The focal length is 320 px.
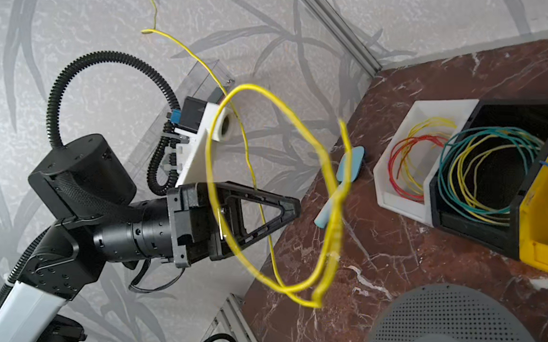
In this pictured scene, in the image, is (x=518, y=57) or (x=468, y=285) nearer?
(x=468, y=285)

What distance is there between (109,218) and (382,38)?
0.78 m

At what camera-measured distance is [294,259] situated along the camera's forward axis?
29.41 inches

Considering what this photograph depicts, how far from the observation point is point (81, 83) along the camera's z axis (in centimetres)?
68.9

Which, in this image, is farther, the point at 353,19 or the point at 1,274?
the point at 353,19

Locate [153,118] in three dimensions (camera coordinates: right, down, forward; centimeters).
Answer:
(-27.9, -11.4, 75.4)

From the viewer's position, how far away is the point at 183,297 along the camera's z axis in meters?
0.84

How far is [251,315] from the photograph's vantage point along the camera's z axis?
758mm

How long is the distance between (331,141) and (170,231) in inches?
28.16

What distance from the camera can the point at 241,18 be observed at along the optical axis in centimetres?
80.4

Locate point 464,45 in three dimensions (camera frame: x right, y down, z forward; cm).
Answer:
(41.3, -25.4, 70.8)

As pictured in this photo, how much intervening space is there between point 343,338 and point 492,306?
0.859 ft

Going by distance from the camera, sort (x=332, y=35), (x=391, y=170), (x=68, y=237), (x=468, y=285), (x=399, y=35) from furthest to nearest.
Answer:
(x=332, y=35), (x=399, y=35), (x=391, y=170), (x=468, y=285), (x=68, y=237)

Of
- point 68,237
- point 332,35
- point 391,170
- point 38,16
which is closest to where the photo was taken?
point 68,237

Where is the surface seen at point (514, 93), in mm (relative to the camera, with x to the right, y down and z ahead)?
(393, -118, 530)

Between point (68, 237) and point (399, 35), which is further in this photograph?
point (399, 35)

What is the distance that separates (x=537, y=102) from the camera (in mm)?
403

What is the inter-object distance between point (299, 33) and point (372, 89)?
0.789 ft

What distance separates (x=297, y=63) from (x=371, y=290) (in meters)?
0.58

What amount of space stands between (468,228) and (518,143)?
0.12 m

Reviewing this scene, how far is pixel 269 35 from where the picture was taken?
0.84 meters

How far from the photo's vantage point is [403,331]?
0.39m

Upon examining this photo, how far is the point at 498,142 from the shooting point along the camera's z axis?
0.47 meters
